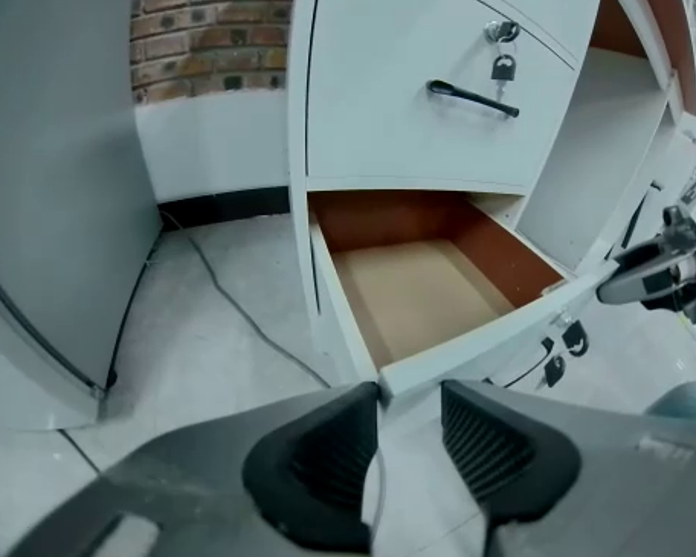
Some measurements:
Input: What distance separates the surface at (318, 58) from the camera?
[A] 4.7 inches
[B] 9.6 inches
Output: [A]
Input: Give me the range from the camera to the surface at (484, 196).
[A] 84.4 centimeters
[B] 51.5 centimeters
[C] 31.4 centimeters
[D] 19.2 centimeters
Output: [C]
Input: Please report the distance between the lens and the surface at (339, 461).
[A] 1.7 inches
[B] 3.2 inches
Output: [B]
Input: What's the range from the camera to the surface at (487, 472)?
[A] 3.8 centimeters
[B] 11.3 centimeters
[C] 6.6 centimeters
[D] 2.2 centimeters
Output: [C]
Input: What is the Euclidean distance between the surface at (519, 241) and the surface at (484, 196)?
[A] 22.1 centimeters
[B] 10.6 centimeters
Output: [B]
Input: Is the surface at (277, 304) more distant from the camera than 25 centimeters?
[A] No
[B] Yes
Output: [B]
